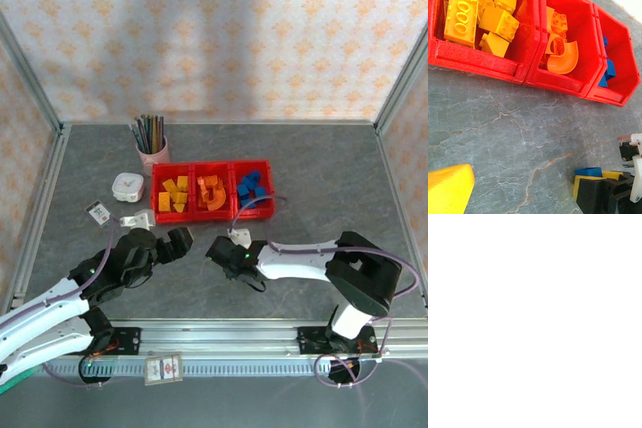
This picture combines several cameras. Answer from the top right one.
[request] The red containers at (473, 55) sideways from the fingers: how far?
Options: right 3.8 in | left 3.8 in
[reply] left 3.8 in
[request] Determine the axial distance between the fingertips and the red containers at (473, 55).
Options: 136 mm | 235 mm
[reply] 136 mm
